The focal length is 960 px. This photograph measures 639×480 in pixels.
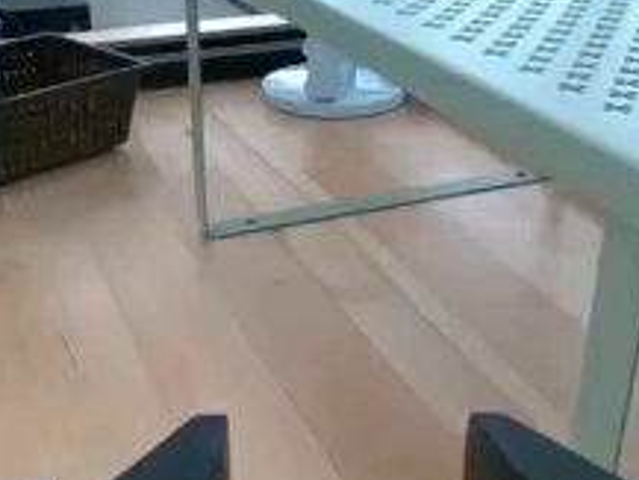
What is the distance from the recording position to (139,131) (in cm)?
63.9

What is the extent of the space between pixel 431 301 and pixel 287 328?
70 mm

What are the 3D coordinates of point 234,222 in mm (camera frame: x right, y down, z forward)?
(-47, -9, 518)

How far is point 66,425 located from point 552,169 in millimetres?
223

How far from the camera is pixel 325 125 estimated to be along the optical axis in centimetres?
65.7

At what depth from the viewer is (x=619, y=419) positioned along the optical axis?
20.3 cm

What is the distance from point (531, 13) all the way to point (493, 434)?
22.2 cm

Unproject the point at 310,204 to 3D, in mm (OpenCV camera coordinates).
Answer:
(-6, -19, 541)

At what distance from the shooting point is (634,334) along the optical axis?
0.194 m

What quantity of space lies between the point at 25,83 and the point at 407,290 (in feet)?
1.100

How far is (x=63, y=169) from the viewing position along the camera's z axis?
22.84 inches

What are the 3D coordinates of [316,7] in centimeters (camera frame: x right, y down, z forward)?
(-0.1, -7.4, 31.1)

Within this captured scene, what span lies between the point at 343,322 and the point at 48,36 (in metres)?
0.341

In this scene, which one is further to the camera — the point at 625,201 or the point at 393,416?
the point at 393,416

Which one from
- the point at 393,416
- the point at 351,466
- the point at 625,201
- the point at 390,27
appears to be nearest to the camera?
the point at 625,201

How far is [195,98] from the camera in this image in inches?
18.48

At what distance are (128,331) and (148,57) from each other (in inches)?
14.61

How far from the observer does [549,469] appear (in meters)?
0.089

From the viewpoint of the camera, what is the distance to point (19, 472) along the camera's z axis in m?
0.328

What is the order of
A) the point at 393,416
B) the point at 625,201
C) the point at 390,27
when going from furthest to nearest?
the point at 393,416
the point at 390,27
the point at 625,201

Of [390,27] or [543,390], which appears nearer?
[390,27]

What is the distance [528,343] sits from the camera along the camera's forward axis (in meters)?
0.413
